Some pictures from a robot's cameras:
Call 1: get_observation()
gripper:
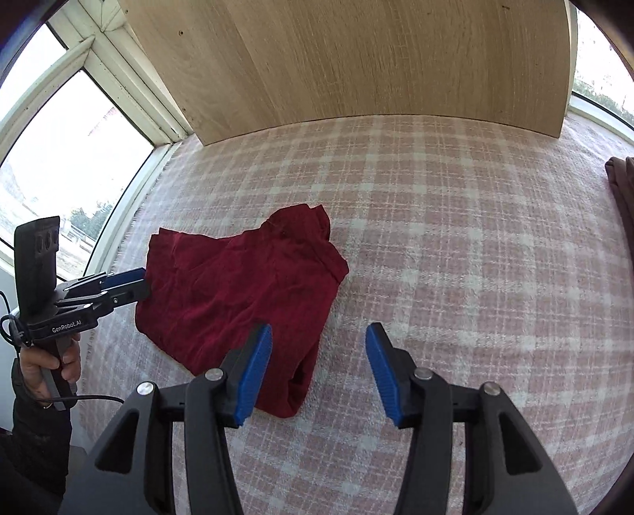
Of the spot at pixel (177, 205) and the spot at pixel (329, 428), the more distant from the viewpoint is the spot at pixel (177, 205).
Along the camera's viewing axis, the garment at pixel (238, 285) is 179 millimeters out.
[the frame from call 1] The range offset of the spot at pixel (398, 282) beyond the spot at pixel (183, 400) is 99 millimeters.
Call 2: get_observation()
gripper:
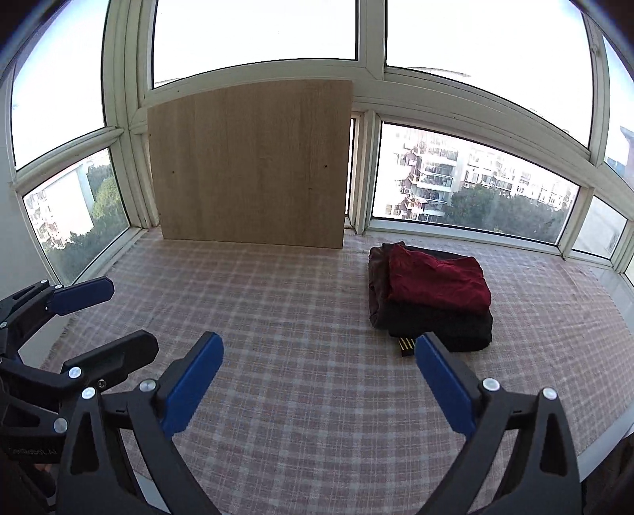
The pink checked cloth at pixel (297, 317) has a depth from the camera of 443 millimeters.
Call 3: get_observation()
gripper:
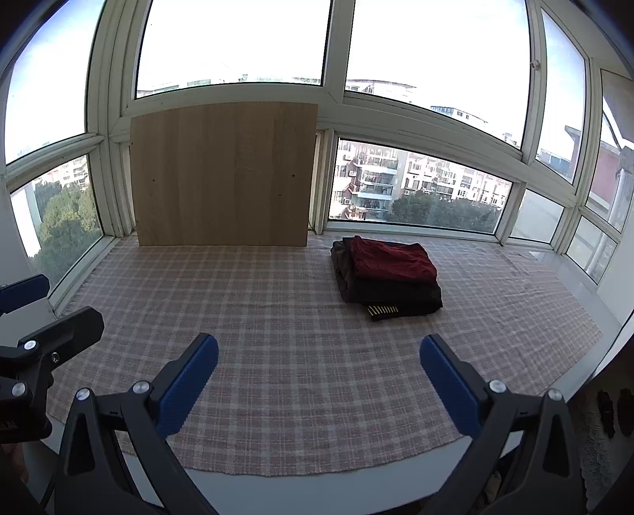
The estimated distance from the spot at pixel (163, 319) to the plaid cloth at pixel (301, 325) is 293 millimeters.
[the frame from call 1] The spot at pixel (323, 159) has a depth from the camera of 241 millimeters.
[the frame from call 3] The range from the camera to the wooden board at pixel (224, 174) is 591 millimeters.
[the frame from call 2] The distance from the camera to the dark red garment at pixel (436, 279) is 413 millimeters.
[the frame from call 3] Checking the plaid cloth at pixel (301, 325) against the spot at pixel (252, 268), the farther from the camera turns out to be the spot at pixel (252, 268).
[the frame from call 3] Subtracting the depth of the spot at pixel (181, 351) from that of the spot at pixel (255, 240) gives 316 millimeters.
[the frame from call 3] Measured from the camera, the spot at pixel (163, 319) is 427 millimeters away.
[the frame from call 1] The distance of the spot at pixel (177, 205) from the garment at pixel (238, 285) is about 222 millimeters.
